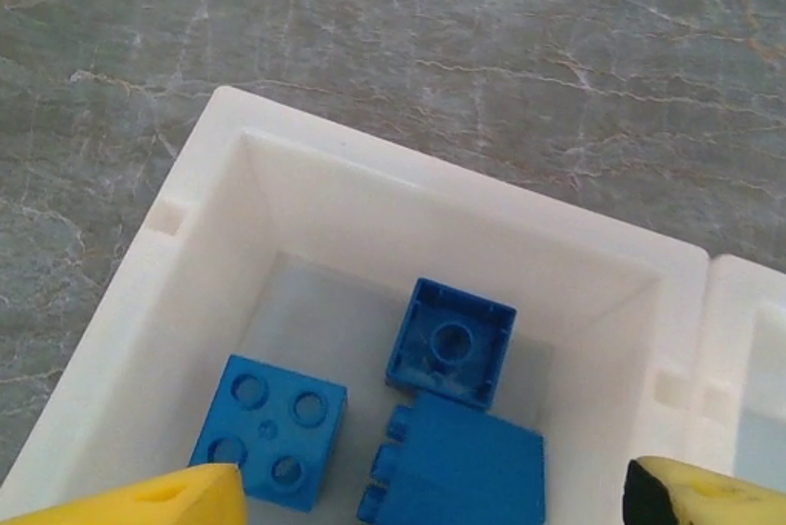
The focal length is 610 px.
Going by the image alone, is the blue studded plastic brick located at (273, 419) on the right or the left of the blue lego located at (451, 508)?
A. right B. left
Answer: B. left
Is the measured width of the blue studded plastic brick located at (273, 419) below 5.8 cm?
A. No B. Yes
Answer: B. Yes
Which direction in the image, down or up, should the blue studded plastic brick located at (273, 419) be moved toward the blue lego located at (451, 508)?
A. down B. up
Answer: A. down
